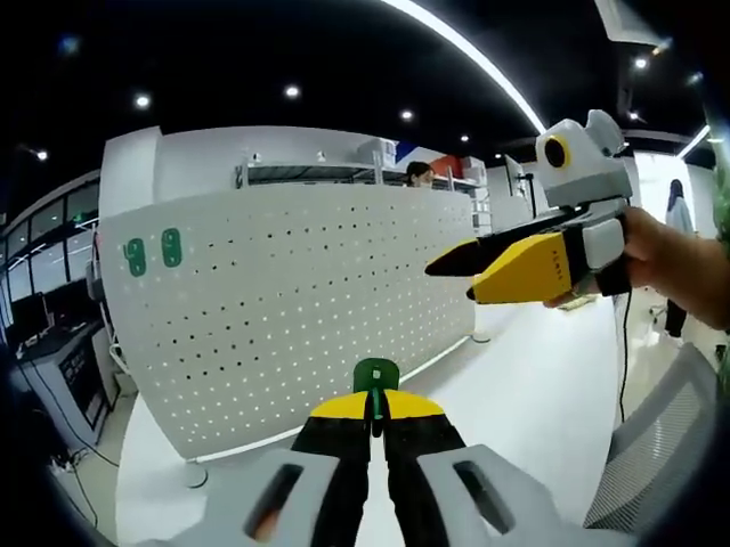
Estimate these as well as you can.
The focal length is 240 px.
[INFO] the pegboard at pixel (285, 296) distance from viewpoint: 30.3 centimeters
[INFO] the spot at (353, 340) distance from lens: 37.3 centimeters
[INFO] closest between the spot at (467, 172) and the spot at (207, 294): The spot at (207, 294)
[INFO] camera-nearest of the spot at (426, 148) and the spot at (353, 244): The spot at (353, 244)
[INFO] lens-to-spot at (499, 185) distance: 470.8 centimeters
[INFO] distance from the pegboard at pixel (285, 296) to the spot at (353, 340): 13.2 centimeters
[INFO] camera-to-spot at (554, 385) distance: 32.2 centimeters
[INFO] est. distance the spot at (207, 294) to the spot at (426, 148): 460.3 centimeters
